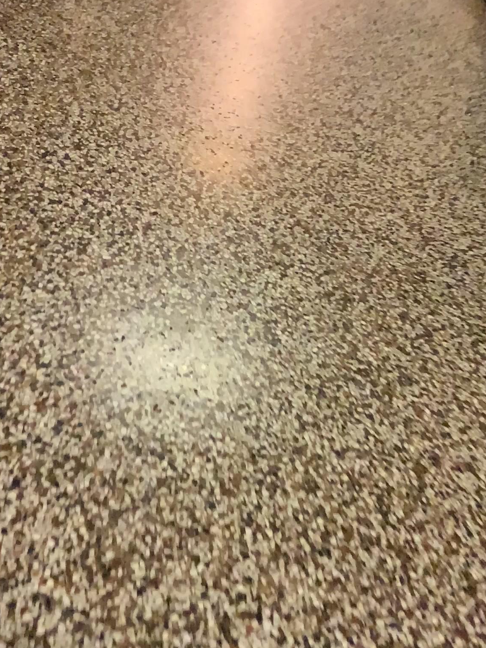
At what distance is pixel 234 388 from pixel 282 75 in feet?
6.17

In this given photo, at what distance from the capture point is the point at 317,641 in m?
1.26

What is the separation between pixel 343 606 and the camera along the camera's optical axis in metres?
1.32

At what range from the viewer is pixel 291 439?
1.58 meters

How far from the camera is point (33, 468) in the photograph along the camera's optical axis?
1.34m

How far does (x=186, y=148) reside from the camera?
235 cm

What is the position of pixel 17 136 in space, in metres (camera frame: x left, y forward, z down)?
(0.69, 2.10, -0.58)

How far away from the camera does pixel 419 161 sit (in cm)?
281

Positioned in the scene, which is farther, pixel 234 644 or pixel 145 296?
pixel 145 296

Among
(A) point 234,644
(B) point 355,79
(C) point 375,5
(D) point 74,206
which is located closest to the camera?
(A) point 234,644

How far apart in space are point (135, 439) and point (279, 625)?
476 millimetres

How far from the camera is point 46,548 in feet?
4.04

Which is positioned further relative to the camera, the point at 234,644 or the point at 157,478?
the point at 157,478

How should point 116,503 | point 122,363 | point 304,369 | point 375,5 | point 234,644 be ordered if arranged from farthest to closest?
1. point 375,5
2. point 304,369
3. point 122,363
4. point 116,503
5. point 234,644

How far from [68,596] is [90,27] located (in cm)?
233

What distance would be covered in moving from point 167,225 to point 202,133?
1.96 ft

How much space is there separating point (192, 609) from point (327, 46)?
2973mm

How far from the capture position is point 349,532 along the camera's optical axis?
56.8 inches

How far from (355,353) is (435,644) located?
2.52 ft

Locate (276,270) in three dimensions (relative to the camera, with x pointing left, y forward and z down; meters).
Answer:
(-0.10, 2.02, -0.16)

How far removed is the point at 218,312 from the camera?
1.82 m

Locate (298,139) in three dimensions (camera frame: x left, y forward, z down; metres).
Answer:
(-0.21, 2.64, -0.72)
